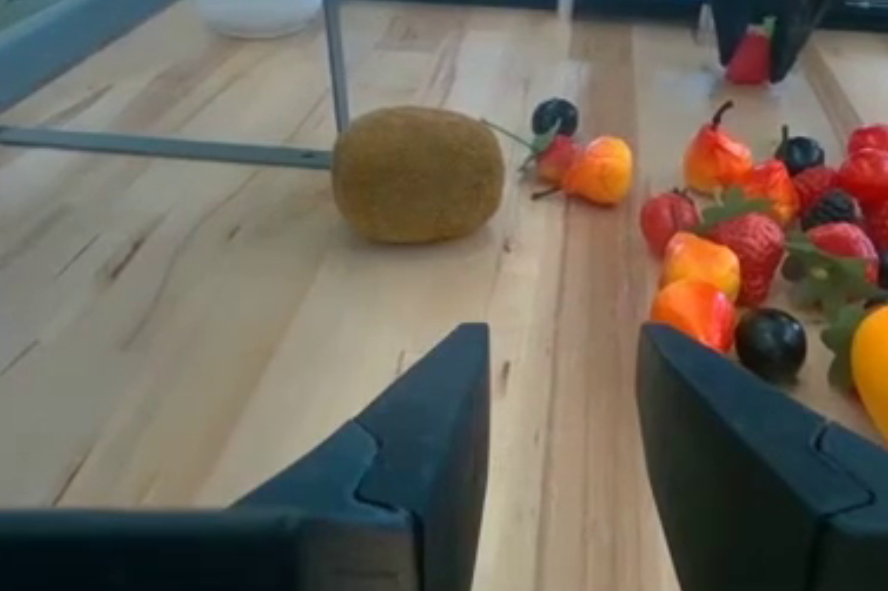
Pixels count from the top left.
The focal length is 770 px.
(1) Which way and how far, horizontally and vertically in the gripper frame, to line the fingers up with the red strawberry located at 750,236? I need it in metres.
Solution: Right by 0.082 m, down by 0.049 m.
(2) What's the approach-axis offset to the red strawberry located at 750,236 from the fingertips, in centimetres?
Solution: 17.6 cm.
